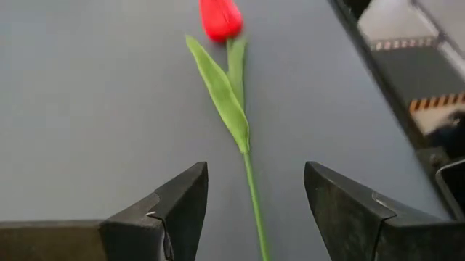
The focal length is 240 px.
width of the leaf located at <215, 79> (cm):
1.7
nearer item, the stem located at <262, 238> vs the leaf located at <215, 79>:
stem
